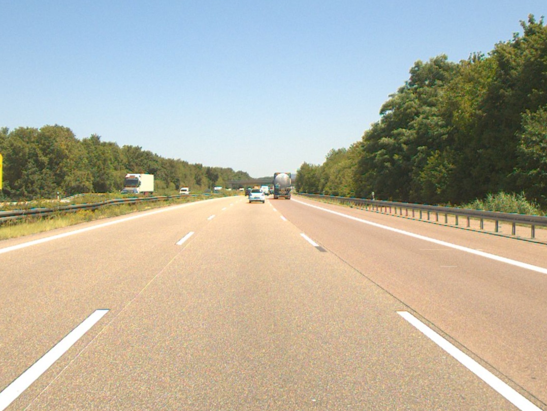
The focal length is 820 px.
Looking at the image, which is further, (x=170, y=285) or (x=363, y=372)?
(x=170, y=285)

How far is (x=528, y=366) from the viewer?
24.2ft

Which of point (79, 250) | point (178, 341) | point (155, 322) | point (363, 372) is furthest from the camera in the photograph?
point (79, 250)

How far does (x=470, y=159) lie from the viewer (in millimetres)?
64364

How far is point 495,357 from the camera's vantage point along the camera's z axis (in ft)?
25.4

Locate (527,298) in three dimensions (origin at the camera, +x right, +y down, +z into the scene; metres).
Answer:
(3.66, 1.28, 11.92)

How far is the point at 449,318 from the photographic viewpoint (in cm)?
1007

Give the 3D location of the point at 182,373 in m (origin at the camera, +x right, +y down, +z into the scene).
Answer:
(-0.77, 1.33, 6.88)

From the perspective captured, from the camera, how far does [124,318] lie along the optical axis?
31.8ft

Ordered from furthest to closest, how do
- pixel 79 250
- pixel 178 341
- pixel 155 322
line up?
pixel 79 250
pixel 155 322
pixel 178 341

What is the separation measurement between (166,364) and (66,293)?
513cm

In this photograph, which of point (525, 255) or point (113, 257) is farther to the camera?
point (525, 255)

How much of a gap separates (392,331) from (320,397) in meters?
3.05

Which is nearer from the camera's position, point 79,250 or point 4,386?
point 4,386

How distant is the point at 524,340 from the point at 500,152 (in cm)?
5026

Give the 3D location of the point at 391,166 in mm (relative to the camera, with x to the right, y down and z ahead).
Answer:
(11313, -3602, 78874)

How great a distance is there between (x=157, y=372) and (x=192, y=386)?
1.63 feet

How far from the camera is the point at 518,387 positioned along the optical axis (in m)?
6.59

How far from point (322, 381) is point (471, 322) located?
3.64 metres

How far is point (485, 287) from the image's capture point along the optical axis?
43.8ft

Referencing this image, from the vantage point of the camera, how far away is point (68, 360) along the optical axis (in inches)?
292

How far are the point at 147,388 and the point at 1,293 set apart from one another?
20.1ft

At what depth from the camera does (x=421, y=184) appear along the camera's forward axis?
6894 centimetres
